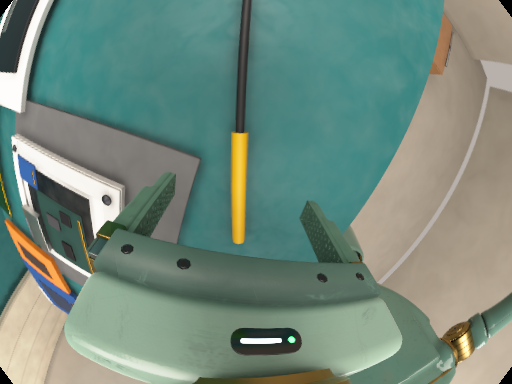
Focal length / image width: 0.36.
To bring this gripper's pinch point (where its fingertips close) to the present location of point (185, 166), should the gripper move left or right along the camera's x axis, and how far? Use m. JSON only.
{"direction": "left", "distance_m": 0.070}

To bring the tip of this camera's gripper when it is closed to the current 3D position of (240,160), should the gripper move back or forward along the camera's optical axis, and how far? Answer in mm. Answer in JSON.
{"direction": "forward", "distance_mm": 47}

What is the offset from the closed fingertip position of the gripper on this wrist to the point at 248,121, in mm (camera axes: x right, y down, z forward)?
(3, -82, 44)

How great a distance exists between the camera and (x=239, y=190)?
0.22 meters

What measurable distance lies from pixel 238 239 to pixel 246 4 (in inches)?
11.30

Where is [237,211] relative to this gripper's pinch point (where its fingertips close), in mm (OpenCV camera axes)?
(-11, 20, 77)

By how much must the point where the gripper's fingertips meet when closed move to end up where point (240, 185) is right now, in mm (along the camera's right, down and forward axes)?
(-6, -12, 61)

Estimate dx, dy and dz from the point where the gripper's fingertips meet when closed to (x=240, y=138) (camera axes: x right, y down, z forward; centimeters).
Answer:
(-0.4, -6.0, 3.5)

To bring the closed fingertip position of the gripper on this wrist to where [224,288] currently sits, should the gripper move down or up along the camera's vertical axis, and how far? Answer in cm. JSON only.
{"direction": "down", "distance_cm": 2.4}

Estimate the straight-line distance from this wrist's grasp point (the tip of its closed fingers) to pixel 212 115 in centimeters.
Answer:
10.3

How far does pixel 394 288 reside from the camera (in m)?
1.65

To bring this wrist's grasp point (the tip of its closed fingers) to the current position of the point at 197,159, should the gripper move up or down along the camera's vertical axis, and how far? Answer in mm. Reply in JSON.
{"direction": "up", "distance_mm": 41}

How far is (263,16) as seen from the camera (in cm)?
13.9

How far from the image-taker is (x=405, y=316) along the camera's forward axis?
0.31m

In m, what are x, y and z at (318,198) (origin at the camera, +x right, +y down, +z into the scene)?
(0.087, 0.009, 0.250)

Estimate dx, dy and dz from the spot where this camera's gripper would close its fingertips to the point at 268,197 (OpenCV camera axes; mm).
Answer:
(28, 3, 91)

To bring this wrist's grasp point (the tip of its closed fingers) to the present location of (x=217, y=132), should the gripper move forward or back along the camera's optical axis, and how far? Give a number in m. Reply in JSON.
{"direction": "forward", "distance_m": 0.047}

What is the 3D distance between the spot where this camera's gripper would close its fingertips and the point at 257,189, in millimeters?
86
